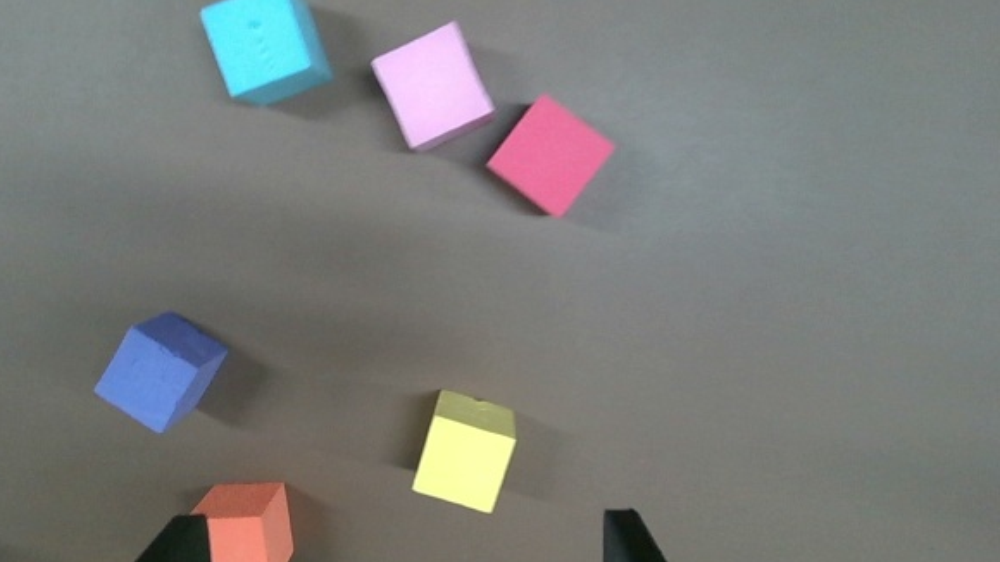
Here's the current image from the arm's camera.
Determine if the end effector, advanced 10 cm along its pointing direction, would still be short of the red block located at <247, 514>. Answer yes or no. Yes
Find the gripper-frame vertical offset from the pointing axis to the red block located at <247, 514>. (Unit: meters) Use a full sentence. The up/down offset of the red block located at <247, 514> from the tool axis, in gripper coordinates, is 0.153 m down.
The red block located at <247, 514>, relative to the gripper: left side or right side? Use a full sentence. With respect to the fingers, the red block located at <247, 514> is located on the left.
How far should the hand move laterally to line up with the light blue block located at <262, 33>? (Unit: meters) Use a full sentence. Lining my fingers up with the light blue block located at <262, 33> takes a sideways move of 0.110 m to the left.
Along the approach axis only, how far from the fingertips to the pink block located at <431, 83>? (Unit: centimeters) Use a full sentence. Measured along the approach axis, the fingertips are short of the pink block located at <431, 83> by 29.0 cm.
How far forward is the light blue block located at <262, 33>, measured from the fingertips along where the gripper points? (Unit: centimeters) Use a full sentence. The approach depth from the fingertips to the light blue block located at <262, 33> is about 29.4 cm.
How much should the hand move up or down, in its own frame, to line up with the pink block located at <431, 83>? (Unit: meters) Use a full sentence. The up/down move of the end effector in its own frame that lines it up with the pink block located at <431, 83> is 0.153 m up.
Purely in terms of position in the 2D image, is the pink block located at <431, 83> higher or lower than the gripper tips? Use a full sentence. The pink block located at <431, 83> is higher in the 2D image.
